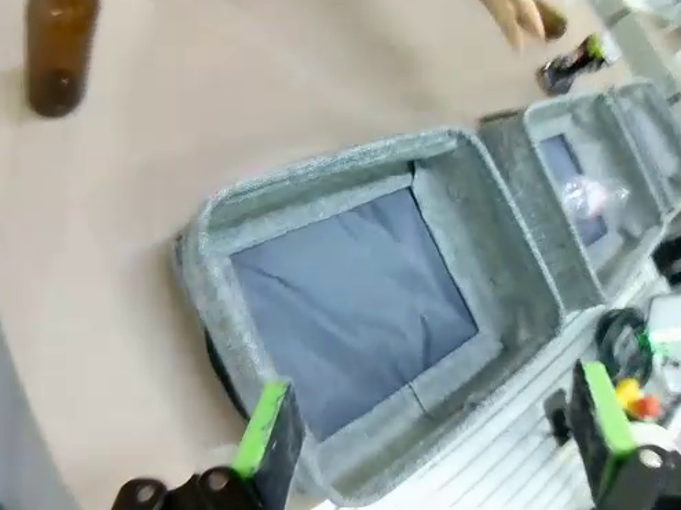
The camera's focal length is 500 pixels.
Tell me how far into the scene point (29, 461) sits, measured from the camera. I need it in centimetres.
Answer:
About 93.7 cm.
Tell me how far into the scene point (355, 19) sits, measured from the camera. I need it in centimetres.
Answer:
About 54.4 cm.
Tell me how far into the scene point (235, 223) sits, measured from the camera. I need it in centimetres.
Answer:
About 37.0 cm.
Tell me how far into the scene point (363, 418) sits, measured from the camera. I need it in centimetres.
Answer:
About 38.9 cm.
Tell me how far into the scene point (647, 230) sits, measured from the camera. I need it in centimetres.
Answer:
About 60.3 cm.
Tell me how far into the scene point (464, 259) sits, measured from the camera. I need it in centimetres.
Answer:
About 48.7 cm.
